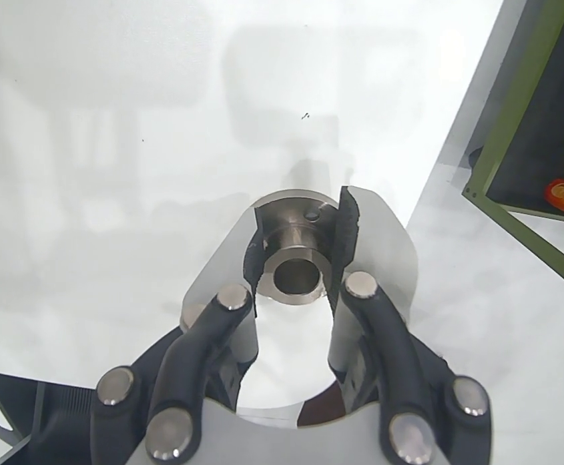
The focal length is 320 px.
Question: Figure out whether point x=149, y=149 or point x=71, y=308 is nearer the camera.
1) point x=71, y=308
2) point x=149, y=149
Answer: 2)

Question: Depth reading at point x=472, y=141?
1) 0.48 m
2) 0.72 m
Answer: 2)

Question: dist point x=149, y=149 to point x=71, y=308?
1) 0.10 m
2) 0.21 m
3) 0.92 m
4) 0.44 m
Answer: 1)

Question: how far between point x=273, y=135 and point x=472, y=141
1) 0.78 m
2) 0.39 m
Answer: 1)

